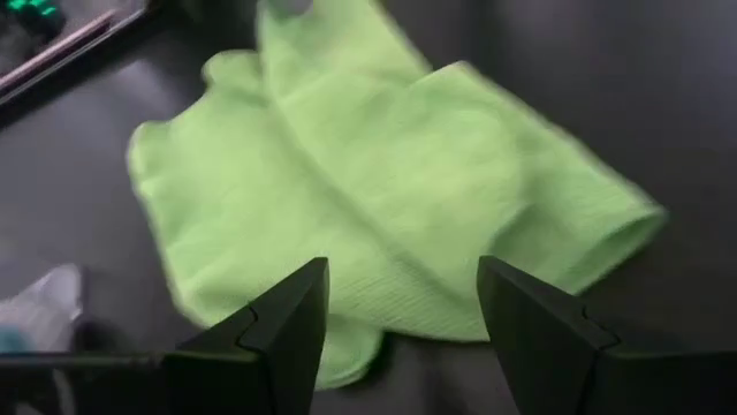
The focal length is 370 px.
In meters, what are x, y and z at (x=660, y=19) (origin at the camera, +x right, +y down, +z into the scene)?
(0.146, -0.098, 0.187)

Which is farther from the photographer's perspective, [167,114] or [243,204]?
[167,114]

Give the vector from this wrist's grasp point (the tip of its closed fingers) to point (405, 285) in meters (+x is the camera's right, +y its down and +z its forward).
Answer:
(0.004, 0.010, 0.040)

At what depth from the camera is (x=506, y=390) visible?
0.434 feet

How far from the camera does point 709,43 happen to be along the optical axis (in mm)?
170

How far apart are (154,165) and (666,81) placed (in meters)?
0.30

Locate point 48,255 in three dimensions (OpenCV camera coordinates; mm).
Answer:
(-250, 34, 285)

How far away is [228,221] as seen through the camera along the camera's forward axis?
205mm

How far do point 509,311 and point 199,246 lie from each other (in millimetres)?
169

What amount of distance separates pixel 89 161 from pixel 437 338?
0.36 metres

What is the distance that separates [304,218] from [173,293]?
0.10 meters

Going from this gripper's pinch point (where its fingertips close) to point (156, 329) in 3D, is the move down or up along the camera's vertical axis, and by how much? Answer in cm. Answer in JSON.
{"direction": "down", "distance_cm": 4.7}

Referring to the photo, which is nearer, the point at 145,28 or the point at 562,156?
the point at 562,156

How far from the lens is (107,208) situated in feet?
0.95

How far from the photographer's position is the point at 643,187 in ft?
0.49

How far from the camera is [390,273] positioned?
153 millimetres

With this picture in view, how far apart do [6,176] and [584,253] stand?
0.53 meters

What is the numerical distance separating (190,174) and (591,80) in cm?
23.7

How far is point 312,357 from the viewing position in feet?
0.28

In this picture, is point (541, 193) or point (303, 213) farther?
point (303, 213)

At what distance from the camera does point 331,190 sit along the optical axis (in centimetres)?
19.1

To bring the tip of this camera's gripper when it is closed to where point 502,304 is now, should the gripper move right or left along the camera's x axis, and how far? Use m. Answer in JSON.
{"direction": "right", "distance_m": 0.022}

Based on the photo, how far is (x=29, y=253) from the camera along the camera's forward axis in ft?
0.97

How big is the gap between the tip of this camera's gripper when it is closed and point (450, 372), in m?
0.06

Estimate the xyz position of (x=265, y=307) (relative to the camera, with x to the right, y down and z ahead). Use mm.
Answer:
(-21, 19, 73)

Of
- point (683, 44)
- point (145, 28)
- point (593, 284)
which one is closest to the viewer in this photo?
point (593, 284)

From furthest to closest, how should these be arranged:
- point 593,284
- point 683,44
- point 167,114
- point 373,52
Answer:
point 167,114
point 373,52
point 683,44
point 593,284
